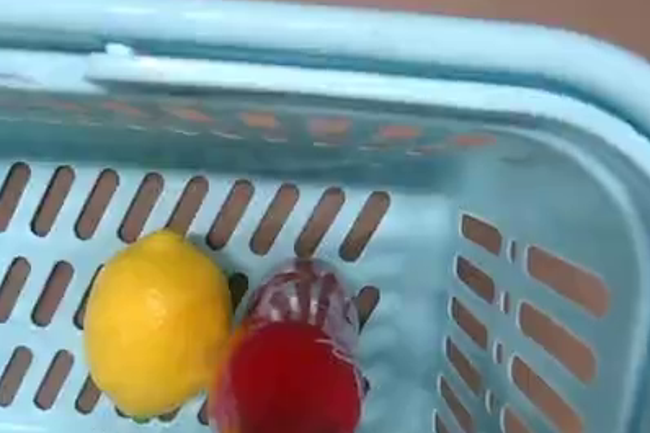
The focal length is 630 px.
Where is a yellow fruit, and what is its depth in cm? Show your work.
Pixel: (157, 324)
Edge pixels: (97, 384), (216, 265)
Apparent size = √((216 − 97)² + (384 − 265)²) = 168 px
Physical size ≈ 7.3 cm
Depth = focal length × physical size / apparent size = 630 × 7.3 / 168 = 27.4 cm
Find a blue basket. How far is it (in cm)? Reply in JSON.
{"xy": [541, 219], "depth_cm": 19.4}
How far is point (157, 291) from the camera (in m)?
0.259
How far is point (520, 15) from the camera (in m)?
0.285
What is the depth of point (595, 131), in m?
0.123
